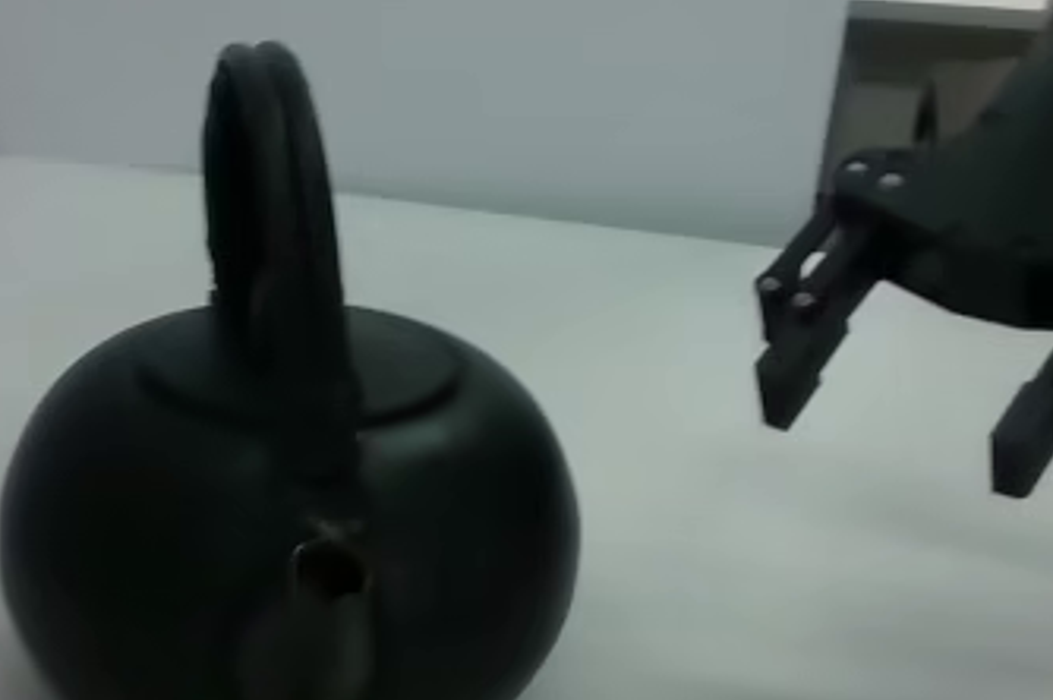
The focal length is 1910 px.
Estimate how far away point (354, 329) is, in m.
0.437
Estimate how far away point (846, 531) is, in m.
0.564
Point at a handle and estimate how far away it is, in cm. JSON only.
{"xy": [272, 241], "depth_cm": 38.2}
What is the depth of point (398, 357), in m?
0.427
